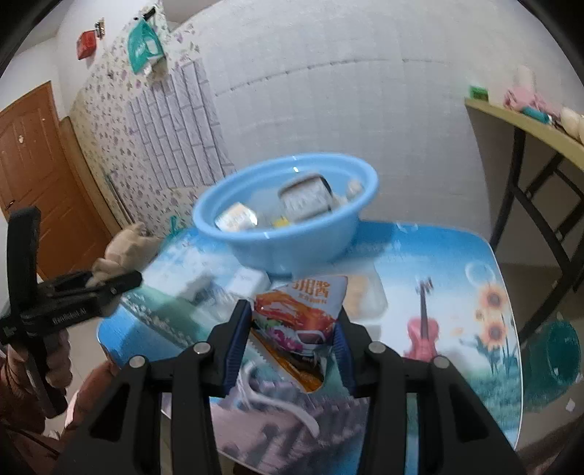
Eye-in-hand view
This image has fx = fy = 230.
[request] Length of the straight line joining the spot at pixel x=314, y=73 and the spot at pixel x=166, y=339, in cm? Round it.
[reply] 77 cm
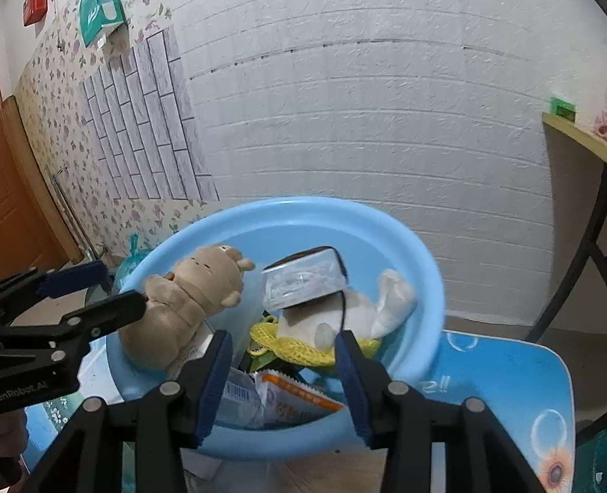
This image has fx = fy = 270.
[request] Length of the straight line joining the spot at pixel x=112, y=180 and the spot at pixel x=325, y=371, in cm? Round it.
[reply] 125 cm
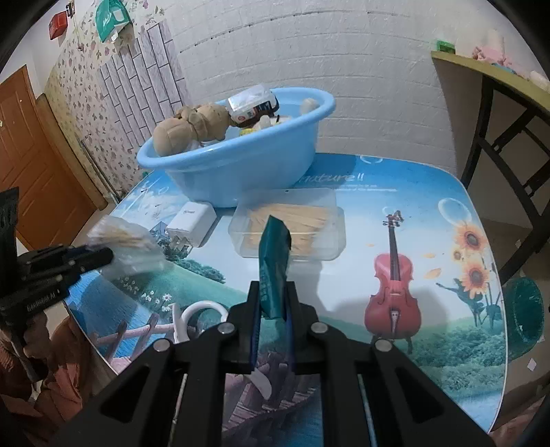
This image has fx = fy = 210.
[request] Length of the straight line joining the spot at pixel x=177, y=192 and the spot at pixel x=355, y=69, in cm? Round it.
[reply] 62 cm
